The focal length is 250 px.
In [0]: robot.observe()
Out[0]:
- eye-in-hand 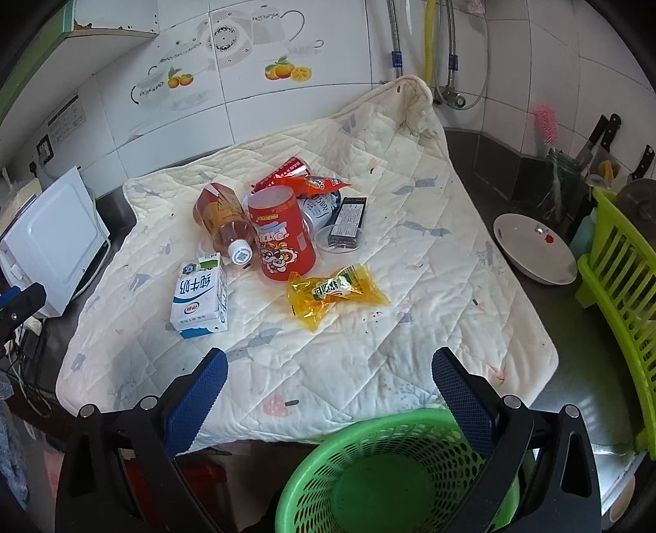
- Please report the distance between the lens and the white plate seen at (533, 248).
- The white plate seen at (533, 248) sits about 0.347 metres away.
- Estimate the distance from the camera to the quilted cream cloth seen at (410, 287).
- Around 0.310 metres.
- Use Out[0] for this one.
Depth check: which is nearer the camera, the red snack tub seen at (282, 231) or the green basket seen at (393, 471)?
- The red snack tub sits closer.
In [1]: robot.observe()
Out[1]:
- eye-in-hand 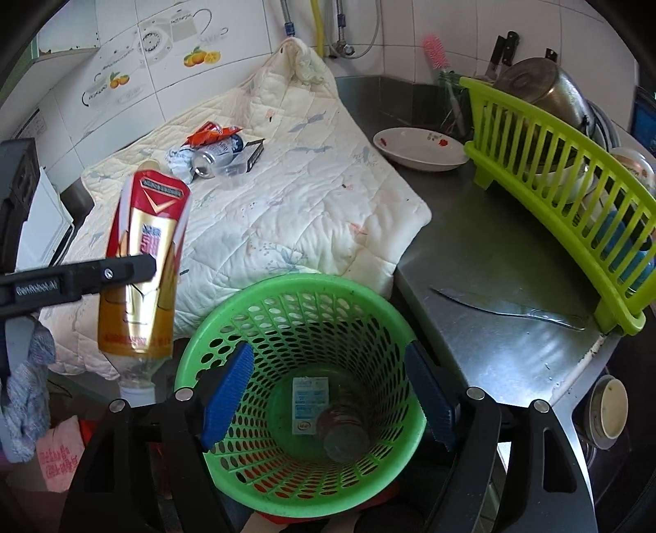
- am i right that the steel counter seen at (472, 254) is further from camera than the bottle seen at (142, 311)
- yes
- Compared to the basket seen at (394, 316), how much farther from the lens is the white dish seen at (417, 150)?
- Close to 0.169 metres.
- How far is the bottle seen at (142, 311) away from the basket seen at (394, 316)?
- That's roughly 0.231 metres.
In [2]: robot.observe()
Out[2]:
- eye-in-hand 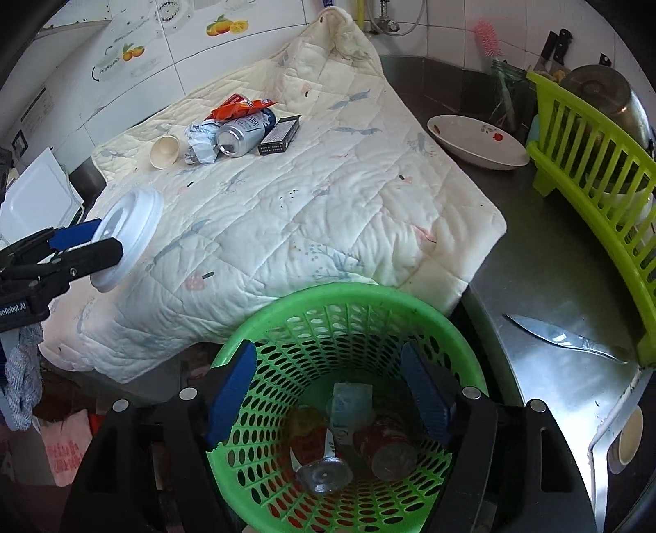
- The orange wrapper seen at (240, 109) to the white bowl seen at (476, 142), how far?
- Roughly 0.404 metres.
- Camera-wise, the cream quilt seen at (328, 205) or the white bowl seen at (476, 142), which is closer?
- Pretty sure it's the cream quilt.
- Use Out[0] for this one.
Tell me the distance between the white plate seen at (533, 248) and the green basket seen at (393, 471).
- My estimate is 0.482 metres.
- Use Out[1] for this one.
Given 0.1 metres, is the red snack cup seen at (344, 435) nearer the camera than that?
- no
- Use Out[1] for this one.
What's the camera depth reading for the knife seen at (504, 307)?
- The camera is 0.216 metres from the knife seen at (504, 307).
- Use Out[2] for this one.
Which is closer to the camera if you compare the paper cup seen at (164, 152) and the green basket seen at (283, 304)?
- I'd say the green basket.
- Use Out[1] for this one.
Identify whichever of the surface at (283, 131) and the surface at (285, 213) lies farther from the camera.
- Farther: the surface at (283, 131)
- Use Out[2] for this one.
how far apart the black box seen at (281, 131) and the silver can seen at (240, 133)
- I get 0.071 metres.
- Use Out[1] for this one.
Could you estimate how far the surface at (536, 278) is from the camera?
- Around 0.230 metres.
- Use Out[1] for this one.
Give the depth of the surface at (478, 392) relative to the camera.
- It's roughly 0.070 metres from the lens.
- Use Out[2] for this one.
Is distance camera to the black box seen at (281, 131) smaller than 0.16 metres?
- no
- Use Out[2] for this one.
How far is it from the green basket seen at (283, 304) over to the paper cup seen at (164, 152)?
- Best guess: 0.463 metres.
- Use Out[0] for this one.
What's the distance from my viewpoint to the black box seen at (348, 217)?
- Approximately 0.394 metres.
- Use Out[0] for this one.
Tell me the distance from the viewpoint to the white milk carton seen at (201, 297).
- Close to 0.271 metres.
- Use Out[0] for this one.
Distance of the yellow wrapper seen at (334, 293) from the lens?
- About 0.253 metres from the camera.
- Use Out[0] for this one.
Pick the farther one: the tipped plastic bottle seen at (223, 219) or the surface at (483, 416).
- That's the tipped plastic bottle seen at (223, 219).
